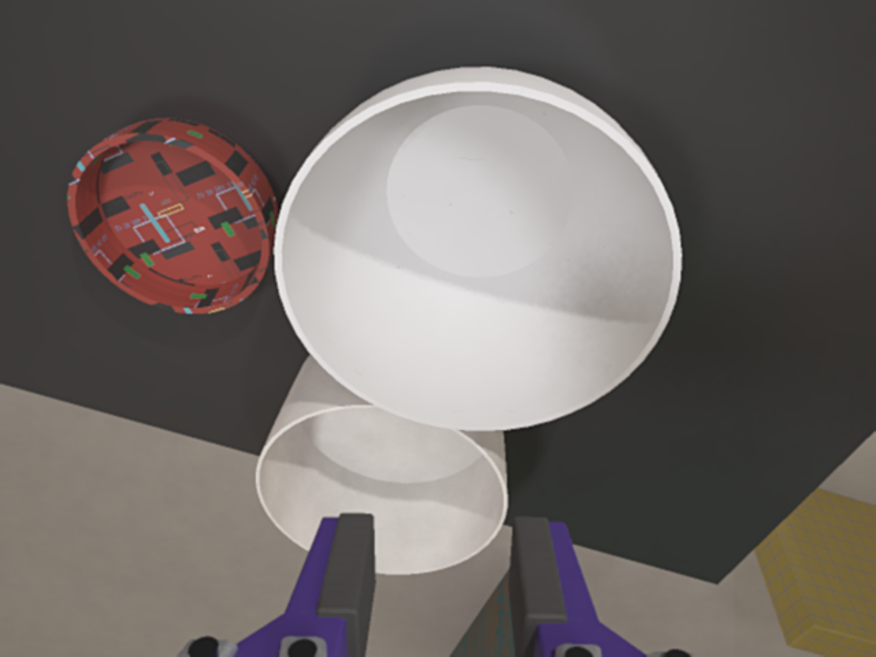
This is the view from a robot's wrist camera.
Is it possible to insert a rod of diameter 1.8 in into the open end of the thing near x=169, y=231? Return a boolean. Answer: true
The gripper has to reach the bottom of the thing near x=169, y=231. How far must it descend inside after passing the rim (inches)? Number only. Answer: 0.8
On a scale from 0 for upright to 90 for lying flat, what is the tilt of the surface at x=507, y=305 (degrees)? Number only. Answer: 34
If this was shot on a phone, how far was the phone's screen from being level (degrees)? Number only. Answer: 36
